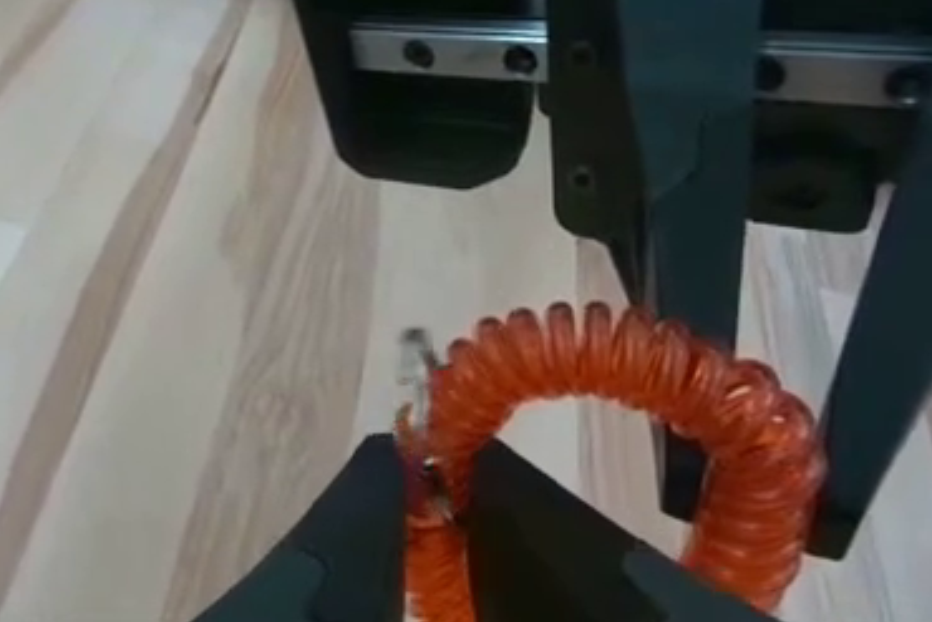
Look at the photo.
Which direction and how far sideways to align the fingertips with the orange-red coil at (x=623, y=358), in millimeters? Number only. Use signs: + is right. +19
